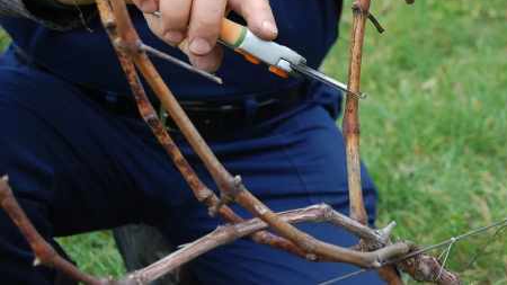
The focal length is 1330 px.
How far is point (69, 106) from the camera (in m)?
1.395
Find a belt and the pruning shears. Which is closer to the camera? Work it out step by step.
Belt: pixel (203, 110), depth ~ 144.1 cm
Pruning shears: pixel (261, 51), depth ~ 105.9 cm
Compare the depths: 105.9 < 144.1
Closer: pruning shears
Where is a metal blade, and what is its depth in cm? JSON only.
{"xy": [326, 79], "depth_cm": 109.2}
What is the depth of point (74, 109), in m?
1.397
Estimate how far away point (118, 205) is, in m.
1.437
